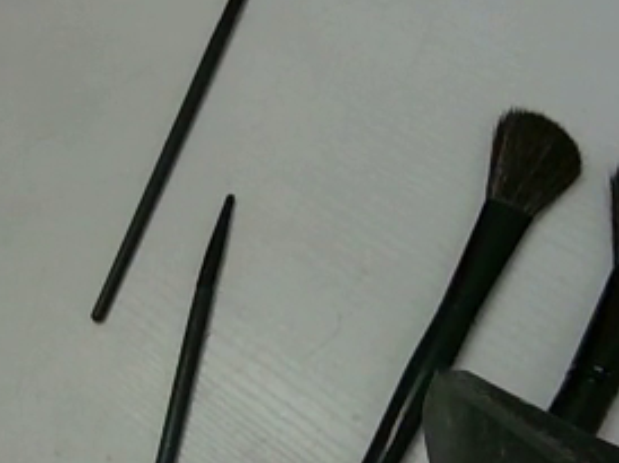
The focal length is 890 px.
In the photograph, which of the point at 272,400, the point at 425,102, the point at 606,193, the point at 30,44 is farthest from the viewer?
the point at 30,44

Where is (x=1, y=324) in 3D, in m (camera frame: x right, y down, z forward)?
(-0.105, 0.032, 0.291)

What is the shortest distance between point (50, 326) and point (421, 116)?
144 millimetres

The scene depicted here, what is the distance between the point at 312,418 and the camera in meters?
0.268

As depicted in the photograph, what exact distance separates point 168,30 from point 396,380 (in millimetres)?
162

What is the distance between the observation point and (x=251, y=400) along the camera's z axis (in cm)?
27.2

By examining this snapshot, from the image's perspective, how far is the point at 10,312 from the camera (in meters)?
0.293

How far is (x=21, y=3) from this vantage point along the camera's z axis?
357 millimetres

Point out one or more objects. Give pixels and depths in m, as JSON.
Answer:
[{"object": "thin black pencil", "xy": [168, 448], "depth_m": 0.265}]

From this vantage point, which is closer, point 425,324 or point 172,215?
point 425,324

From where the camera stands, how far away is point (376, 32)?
0.331 meters

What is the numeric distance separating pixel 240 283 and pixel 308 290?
0.073 ft

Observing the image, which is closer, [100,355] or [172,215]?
[100,355]

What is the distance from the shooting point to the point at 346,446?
0.866 feet

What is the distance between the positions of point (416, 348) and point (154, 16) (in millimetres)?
167

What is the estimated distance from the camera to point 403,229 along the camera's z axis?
29.4cm

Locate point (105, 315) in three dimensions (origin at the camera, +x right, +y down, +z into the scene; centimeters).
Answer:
(-6.8, 2.8, 28.9)

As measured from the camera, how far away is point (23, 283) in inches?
11.72
